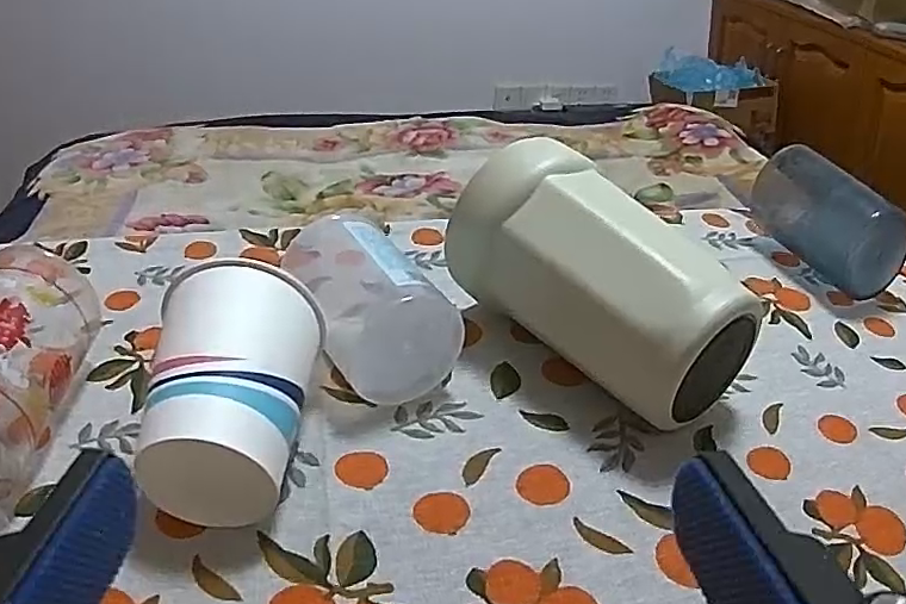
1. 3 centimeters of clearance, enough for the striped white paper cup located at (230, 391)?
No.
